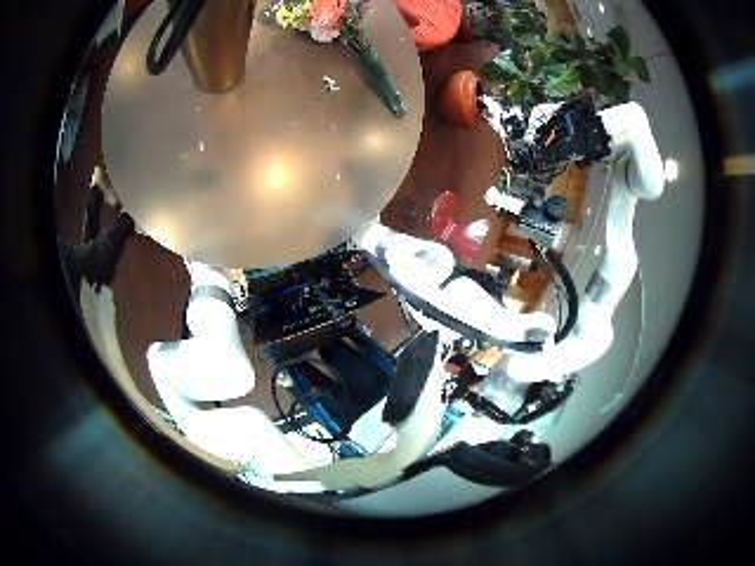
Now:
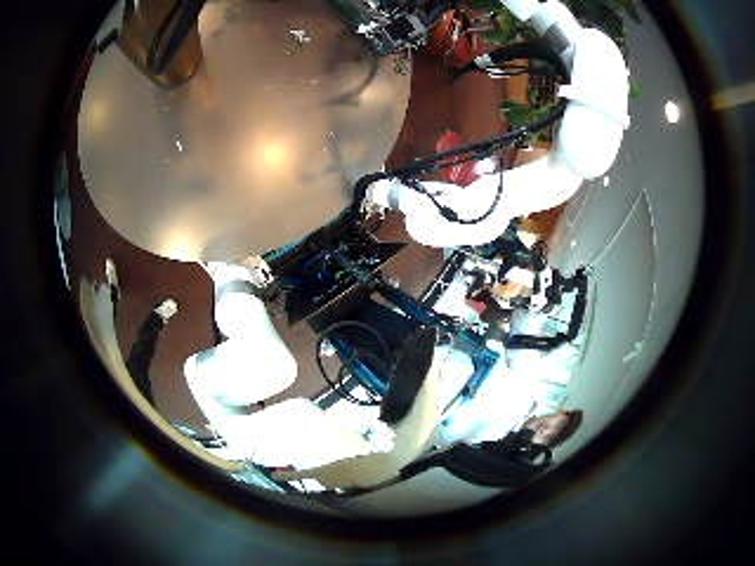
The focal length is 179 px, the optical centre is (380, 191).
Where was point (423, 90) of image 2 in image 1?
[429, 148]
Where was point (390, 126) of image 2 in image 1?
[393, 176]
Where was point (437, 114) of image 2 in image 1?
[439, 172]
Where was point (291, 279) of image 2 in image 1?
[265, 303]
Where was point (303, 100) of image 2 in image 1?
[320, 139]
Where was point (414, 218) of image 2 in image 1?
[398, 268]
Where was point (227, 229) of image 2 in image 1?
[220, 236]
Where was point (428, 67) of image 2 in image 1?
[437, 127]
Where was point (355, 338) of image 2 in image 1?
[315, 376]
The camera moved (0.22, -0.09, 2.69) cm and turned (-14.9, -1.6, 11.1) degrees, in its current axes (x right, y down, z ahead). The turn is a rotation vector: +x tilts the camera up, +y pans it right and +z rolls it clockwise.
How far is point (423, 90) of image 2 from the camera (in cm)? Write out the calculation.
In image 1: (429, 148)
Lens distortion: too large to triangulate
Depth by eye ≈ 171.7 cm
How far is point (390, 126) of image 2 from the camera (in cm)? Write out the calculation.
In image 1: (393, 176)
Lens distortion: small
Corrected for the turn = (393, 176) rotated by (14.9, 1.6, -11.1) degrees = (391, 124)
Disparity in y = 124 - 126 = -2 px, too small to triangulate
Depth by eye ≈ 49.0 cm
